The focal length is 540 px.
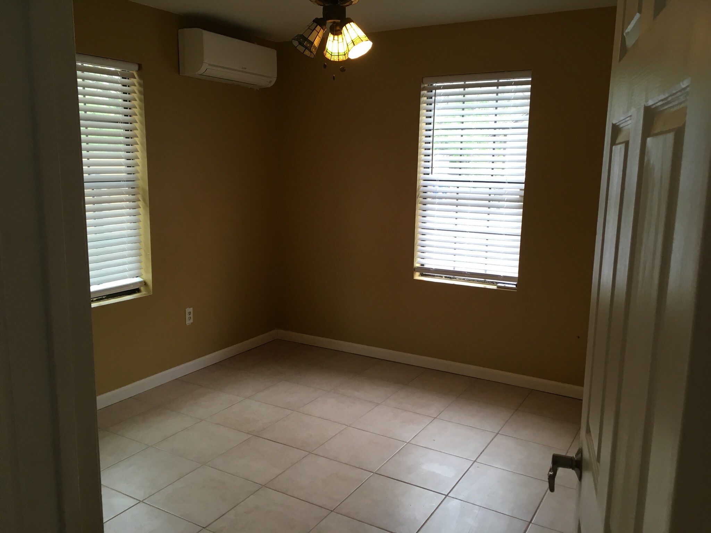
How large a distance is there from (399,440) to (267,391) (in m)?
1.08

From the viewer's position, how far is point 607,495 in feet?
2.39

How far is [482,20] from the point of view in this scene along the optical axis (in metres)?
3.68

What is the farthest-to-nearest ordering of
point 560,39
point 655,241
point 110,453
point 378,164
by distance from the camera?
point 378,164
point 560,39
point 110,453
point 655,241

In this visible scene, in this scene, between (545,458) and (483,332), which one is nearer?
(545,458)

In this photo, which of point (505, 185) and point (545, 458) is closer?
point (545, 458)

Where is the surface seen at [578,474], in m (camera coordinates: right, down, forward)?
(0.45, 0.42, 1.10)

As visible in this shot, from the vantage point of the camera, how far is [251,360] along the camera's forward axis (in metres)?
4.38

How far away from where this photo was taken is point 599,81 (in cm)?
338

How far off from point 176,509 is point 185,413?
997 millimetres

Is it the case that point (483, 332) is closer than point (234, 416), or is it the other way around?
point (234, 416)

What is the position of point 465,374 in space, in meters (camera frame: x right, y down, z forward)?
(0.83, 0.82, 4.11)

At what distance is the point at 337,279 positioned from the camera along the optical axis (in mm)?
4559

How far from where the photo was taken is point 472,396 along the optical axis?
3.73 metres

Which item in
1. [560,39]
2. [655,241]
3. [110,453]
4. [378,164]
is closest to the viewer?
[655,241]

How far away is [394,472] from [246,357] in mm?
2010

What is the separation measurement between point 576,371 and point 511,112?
1.82 meters

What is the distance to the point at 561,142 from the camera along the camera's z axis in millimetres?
3549

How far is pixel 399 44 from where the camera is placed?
157 inches

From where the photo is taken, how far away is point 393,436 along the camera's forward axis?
3152mm

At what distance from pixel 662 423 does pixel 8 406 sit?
626 mm

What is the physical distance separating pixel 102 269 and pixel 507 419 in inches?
107

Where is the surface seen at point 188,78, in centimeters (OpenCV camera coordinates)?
(-115, -130, 376)
